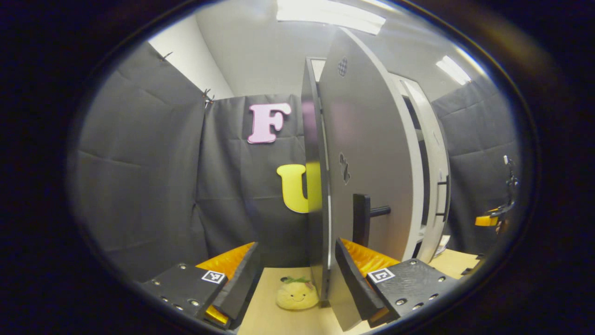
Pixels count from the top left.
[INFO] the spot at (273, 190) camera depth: 84.0 centimeters
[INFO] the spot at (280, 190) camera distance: 84.3 centimeters
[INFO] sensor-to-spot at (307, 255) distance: 77.7 centimeters
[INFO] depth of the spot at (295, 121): 95.3 centimeters
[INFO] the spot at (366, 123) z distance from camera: 19.0 centimeters
